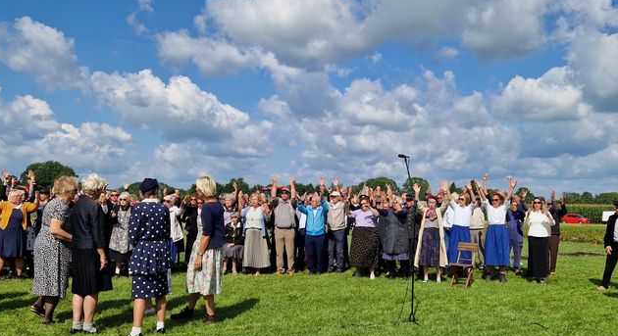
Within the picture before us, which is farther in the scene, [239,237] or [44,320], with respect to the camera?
[239,237]

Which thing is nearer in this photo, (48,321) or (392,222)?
(48,321)

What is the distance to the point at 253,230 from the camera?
14.5 metres

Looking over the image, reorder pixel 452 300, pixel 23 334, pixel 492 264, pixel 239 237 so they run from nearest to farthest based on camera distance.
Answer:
pixel 23 334
pixel 452 300
pixel 492 264
pixel 239 237

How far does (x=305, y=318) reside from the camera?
8.33 metres

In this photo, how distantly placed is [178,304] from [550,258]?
10.6m

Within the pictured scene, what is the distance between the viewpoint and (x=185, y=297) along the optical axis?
10369 millimetres

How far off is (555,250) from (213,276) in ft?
34.7

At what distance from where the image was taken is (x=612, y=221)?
12189 mm

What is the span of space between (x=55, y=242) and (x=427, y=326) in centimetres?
551

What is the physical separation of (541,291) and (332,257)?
18.5ft

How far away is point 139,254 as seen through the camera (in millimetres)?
7088

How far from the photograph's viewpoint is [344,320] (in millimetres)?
8172

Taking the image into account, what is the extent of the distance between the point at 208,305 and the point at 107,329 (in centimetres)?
146

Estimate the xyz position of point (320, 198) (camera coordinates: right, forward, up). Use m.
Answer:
(0.31, 14.78, -0.84)

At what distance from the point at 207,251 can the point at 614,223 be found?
9.34 metres

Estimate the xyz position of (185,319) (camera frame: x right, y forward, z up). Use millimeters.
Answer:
(-1924, 8345, -2378)

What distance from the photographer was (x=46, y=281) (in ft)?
25.2

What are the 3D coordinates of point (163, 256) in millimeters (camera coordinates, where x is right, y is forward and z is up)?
(-1966, 7216, -1193)

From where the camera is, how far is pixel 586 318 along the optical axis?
843 cm

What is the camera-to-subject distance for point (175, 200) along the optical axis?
563 inches

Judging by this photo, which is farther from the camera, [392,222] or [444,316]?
[392,222]

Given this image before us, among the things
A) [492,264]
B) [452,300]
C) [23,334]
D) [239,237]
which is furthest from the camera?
[239,237]
